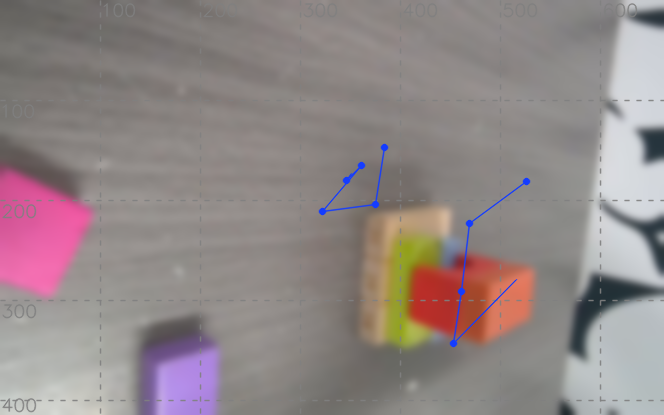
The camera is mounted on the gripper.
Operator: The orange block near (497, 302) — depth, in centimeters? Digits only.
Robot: 25.3
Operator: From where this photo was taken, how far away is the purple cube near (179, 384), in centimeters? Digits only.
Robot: 18.2
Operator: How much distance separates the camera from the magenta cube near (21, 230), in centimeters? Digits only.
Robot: 13.2
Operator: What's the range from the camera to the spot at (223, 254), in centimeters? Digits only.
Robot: 20.9
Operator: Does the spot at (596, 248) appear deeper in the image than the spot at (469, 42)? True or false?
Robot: True
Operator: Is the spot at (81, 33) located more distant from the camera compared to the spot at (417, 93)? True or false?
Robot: False
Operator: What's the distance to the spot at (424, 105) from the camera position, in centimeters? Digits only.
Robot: 31.6
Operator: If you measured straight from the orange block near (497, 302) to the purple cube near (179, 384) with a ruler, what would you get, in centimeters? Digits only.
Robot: 16.3
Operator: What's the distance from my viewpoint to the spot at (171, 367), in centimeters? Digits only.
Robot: 17.8
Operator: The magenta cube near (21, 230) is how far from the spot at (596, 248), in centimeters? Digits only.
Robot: 71.3
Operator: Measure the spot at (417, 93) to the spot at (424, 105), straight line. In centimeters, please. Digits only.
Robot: 1.1
